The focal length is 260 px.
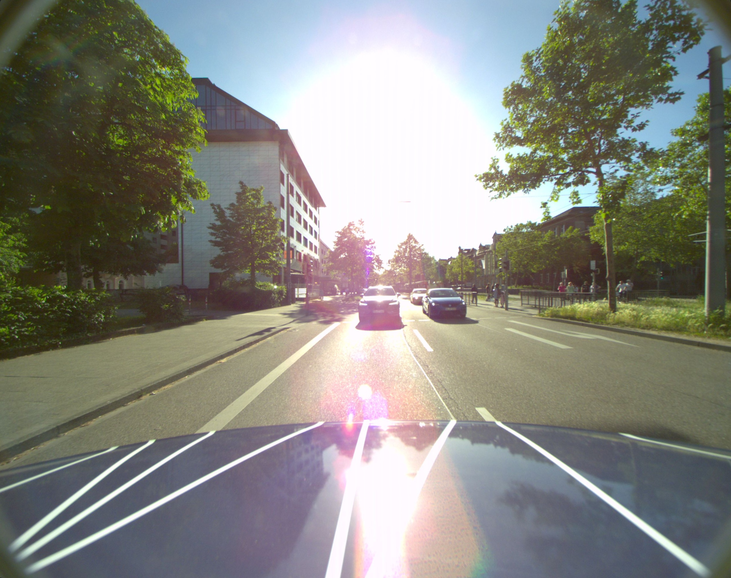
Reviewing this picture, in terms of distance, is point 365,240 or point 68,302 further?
point 365,240

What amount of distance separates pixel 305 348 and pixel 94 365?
4.44 meters

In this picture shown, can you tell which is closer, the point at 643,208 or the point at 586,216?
the point at 643,208

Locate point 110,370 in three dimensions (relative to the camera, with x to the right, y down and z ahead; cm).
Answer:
(-516, 157, 515)

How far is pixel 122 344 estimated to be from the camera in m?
7.38

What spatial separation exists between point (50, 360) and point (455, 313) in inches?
518

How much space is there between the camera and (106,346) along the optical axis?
7139 mm

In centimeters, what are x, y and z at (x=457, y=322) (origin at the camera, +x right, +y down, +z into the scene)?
(404, 138, 1150)

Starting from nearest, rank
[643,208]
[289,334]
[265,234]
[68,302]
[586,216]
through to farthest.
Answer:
[68,302] < [289,334] < [265,234] < [643,208] < [586,216]

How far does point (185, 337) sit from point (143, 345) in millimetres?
1188

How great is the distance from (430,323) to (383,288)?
143 inches

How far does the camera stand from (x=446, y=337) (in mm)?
8274

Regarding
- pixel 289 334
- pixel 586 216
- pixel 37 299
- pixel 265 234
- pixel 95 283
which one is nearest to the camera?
pixel 37 299

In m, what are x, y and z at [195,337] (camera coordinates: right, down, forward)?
(-5.62, 1.50, 8.39)

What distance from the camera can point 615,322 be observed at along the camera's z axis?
8.42 m

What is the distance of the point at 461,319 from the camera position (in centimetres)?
1252

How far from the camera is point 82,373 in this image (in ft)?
16.2

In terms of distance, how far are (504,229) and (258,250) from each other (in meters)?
52.2

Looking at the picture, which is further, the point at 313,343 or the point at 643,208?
the point at 643,208

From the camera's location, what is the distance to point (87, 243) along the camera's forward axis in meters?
7.78

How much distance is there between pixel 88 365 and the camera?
215 inches

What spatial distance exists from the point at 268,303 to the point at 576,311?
727 inches

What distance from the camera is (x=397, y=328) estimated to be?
34.3 feet
